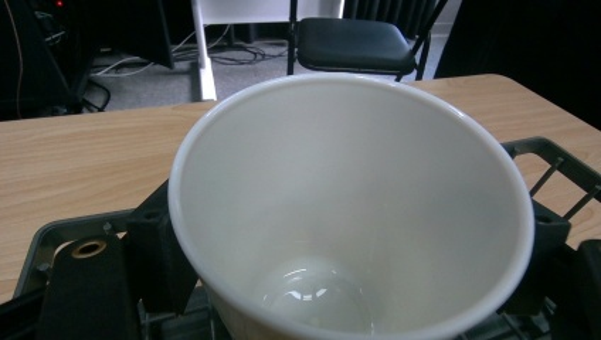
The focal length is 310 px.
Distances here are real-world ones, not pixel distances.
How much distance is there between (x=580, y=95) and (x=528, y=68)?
0.209 m

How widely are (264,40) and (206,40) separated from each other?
0.400 m

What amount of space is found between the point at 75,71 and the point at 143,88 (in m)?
0.289

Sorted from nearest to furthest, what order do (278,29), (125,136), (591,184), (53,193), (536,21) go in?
(591,184) → (53,193) → (125,136) → (536,21) → (278,29)

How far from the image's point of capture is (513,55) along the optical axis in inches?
47.03

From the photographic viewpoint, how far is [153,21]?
138.6 centimetres

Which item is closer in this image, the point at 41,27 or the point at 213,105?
the point at 213,105

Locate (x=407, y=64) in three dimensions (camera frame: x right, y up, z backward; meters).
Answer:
(0.322, 0.319, -0.924)

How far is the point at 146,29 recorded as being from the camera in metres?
1.435

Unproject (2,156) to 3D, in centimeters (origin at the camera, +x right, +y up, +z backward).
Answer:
(-26.8, 1.2, -27.4)

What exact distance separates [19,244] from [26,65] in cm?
131.2

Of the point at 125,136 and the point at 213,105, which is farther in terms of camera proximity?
the point at 213,105

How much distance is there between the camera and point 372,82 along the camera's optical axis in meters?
0.080

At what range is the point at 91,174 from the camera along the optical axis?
264 millimetres

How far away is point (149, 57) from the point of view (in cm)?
155.0

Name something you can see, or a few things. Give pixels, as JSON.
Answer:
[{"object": "cup", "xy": [340, 197]}]

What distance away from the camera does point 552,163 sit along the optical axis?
0.521 feet

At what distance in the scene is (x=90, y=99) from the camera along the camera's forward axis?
4.832 ft
